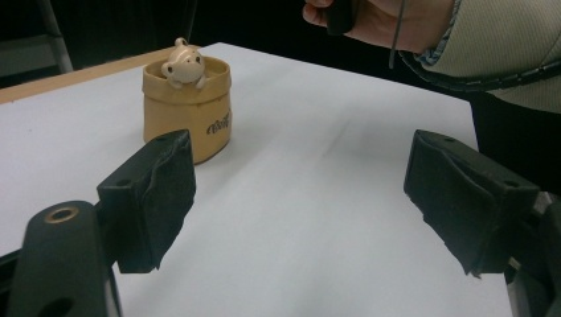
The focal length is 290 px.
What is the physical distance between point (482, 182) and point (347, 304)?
0.12 m

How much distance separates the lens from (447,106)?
458 millimetres

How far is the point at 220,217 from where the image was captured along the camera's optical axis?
8.46 inches

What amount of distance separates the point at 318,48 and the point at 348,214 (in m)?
0.66

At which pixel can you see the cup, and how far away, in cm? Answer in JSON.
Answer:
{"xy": [185, 108], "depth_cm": 23.1}

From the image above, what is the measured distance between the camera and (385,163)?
0.30 meters

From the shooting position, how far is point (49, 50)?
1429 millimetres

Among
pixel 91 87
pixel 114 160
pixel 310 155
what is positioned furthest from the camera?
pixel 91 87

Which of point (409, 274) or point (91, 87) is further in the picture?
point (91, 87)

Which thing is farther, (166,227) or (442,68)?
(442,68)

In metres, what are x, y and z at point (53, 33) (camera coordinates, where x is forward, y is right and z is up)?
(1.404, -1.115, 0.615)

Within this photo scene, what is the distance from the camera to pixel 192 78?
0.707 ft

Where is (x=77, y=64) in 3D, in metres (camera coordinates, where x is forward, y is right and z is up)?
(1.560, -1.109, 0.517)

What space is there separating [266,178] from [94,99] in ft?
0.84

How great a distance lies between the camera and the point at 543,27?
23.0 centimetres

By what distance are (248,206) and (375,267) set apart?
10.2 cm

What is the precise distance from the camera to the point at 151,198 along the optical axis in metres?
0.07

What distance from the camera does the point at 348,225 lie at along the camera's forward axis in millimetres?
220
